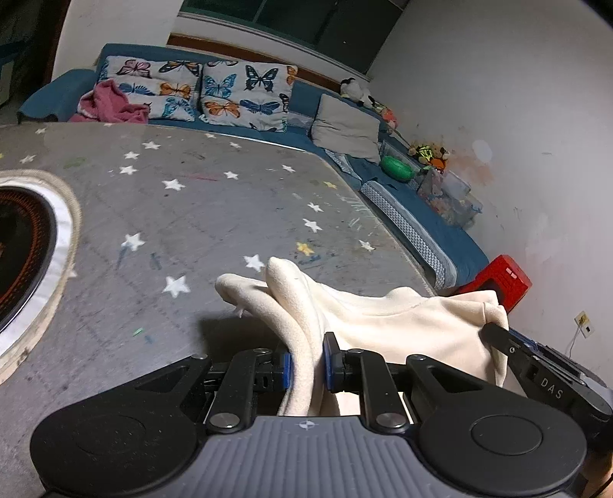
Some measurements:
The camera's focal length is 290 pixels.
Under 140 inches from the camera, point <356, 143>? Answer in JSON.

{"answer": true}

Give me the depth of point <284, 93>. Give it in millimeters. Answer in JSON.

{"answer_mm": 1612}

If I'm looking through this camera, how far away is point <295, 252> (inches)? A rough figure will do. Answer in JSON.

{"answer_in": 13}

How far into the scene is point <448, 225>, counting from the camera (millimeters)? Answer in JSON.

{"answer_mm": 1761}

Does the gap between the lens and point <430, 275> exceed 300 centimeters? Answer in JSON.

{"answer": false}

